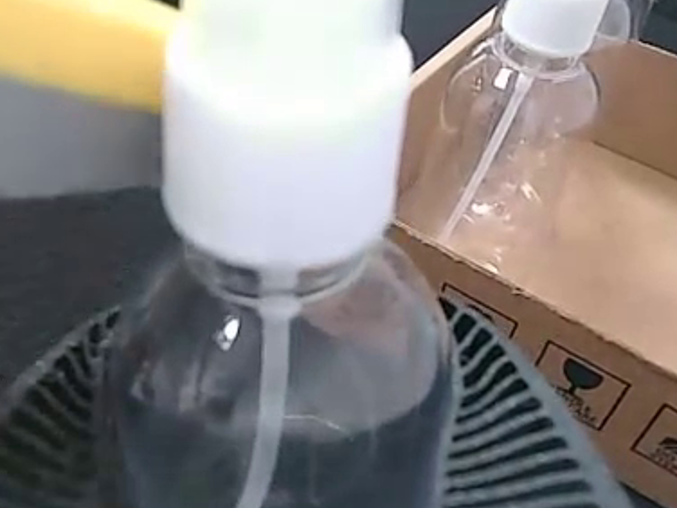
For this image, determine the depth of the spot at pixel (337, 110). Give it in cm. 7.7
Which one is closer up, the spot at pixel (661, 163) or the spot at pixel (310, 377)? spot at pixel (310, 377)
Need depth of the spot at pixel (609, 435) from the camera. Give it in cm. 23.4
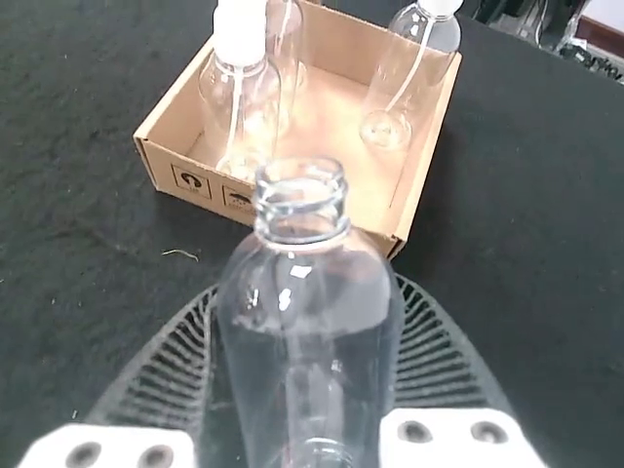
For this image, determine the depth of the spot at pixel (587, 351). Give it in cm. 26.9
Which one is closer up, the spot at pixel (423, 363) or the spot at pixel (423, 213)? spot at pixel (423, 363)
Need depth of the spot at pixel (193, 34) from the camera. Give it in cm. 35.8
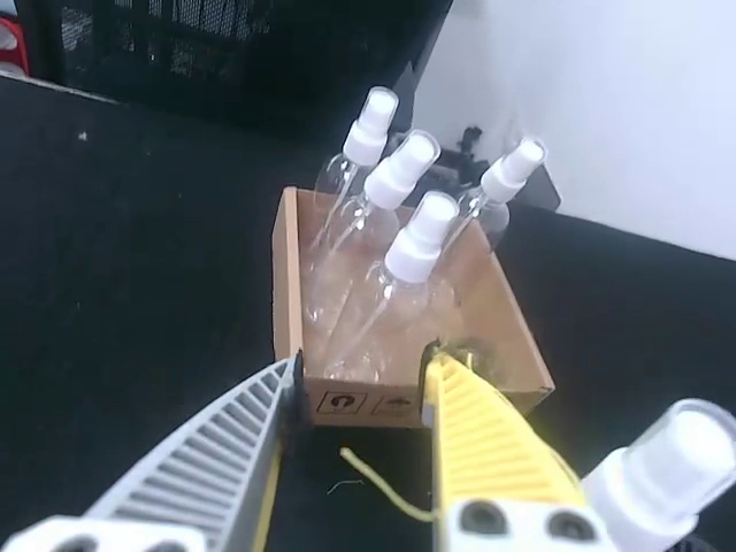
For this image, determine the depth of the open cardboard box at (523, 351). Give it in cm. 33.2
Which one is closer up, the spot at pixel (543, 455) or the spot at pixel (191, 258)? spot at pixel (543, 455)
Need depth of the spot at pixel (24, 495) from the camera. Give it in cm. 24.0
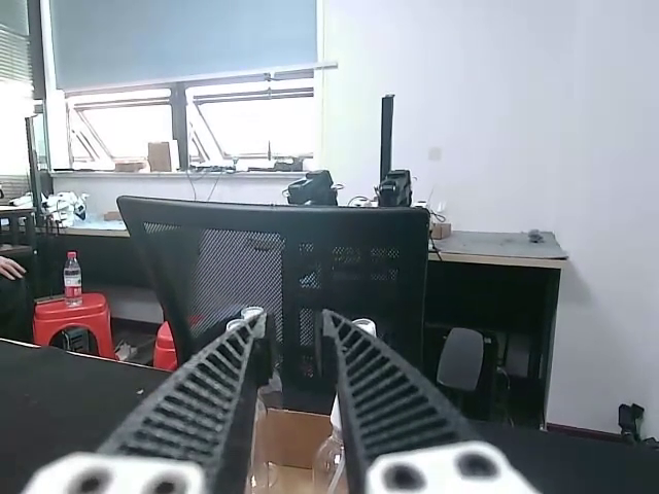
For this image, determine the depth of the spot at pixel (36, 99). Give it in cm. 250.2
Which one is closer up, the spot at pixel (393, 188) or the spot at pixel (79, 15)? spot at pixel (393, 188)
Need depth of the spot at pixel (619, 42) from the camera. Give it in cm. 150.7
